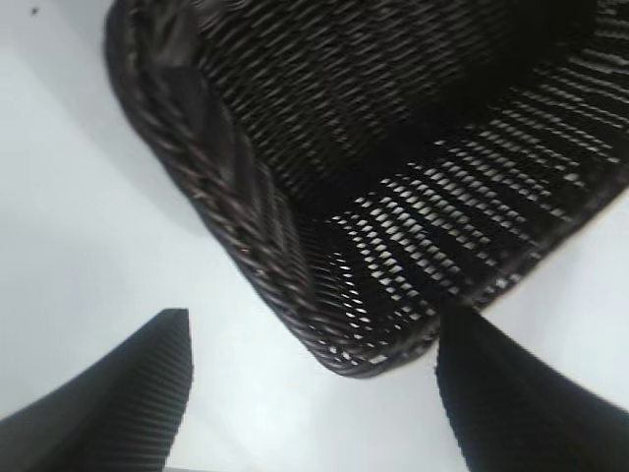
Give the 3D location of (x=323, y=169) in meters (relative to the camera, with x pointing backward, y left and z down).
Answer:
(-0.294, -0.002, -0.031)

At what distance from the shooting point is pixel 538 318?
0.405 metres

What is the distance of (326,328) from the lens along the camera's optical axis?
8.32 inches

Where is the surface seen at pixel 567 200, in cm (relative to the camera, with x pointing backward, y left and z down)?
(-24.8, -12.0, -1.1)

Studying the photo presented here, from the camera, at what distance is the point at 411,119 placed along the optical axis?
0.992 feet

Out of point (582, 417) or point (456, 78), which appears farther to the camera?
point (456, 78)

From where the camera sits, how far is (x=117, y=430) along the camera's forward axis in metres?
0.069

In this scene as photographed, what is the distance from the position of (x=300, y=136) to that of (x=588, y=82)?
176 millimetres

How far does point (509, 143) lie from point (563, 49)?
80mm

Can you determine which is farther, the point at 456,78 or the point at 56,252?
the point at 456,78

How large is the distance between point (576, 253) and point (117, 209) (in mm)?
330

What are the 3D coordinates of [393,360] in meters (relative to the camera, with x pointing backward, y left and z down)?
(-0.225, -0.032, 0.061)

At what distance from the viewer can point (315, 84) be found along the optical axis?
275mm

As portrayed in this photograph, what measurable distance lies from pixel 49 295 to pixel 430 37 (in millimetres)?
251

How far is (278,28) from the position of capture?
0.850 ft

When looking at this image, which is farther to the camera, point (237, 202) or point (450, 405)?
point (237, 202)

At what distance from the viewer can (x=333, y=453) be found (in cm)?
38.4

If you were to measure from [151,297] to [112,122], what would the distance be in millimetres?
100

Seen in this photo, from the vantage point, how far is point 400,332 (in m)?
0.232

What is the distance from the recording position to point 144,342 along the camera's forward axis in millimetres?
93

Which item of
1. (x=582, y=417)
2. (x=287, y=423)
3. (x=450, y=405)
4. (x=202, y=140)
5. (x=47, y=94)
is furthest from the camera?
(x=287, y=423)

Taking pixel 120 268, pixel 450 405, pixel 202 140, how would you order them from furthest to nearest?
pixel 120 268, pixel 202 140, pixel 450 405

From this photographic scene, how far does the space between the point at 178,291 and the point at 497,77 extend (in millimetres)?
231
